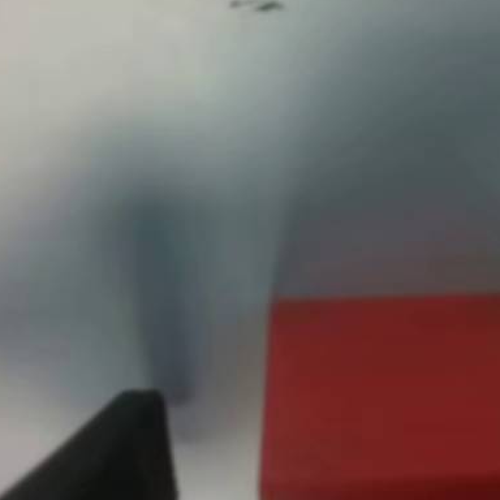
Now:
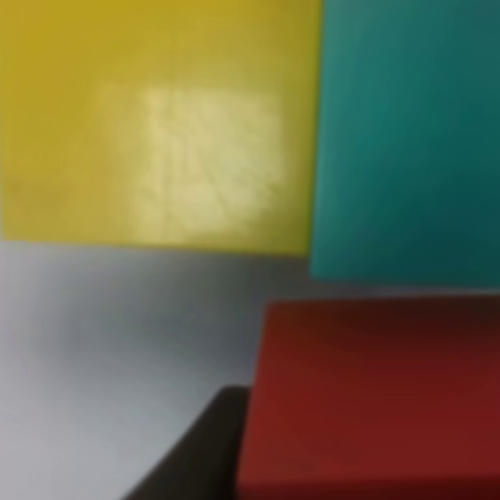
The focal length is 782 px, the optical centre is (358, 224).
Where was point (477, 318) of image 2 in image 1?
moved
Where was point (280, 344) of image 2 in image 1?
moved
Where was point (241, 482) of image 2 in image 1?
on the gripper
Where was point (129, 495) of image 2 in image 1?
on the gripper
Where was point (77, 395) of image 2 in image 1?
out of view
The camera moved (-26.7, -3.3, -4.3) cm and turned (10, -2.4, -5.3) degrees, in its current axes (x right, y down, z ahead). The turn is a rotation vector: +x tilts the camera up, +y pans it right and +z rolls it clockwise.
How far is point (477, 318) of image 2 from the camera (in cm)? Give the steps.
In image 1: it moved, so can't triangulate
Depth by eye: about 11.7 cm
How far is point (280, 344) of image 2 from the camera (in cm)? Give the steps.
In image 1: it moved, so can't triangulate
Depth by eye: about 11.2 cm
